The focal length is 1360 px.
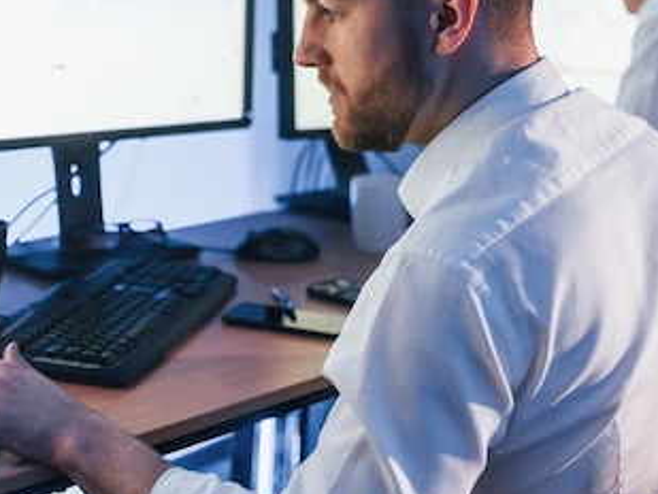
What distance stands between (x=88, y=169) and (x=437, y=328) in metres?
1.12

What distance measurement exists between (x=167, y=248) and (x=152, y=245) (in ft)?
0.07

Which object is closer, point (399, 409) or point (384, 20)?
point (399, 409)

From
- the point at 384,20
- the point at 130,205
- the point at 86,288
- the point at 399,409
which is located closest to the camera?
the point at 399,409

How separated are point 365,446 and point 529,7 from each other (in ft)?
1.47

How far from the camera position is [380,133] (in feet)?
4.17

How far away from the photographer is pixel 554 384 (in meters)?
1.05

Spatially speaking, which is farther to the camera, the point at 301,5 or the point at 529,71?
the point at 301,5

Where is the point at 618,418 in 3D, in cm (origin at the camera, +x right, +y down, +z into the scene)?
(23, 13, 109)

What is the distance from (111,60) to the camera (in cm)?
196

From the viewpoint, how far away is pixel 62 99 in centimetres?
191

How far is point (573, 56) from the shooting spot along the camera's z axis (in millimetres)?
2719

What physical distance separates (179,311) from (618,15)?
4.72 feet

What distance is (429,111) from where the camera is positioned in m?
1.23

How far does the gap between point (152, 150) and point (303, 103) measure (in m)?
0.37

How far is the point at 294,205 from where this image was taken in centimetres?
242

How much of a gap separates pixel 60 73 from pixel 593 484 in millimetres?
1079

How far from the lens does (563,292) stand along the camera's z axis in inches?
40.3

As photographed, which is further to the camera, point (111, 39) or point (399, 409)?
point (111, 39)

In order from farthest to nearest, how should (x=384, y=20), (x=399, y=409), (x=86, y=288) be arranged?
(x=86, y=288) → (x=384, y=20) → (x=399, y=409)

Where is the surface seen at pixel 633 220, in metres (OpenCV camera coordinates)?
(0.24, -0.02, 1.11)

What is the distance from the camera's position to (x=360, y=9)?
1213 mm

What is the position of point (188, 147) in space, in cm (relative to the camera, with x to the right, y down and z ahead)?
(-27, -19, 260)
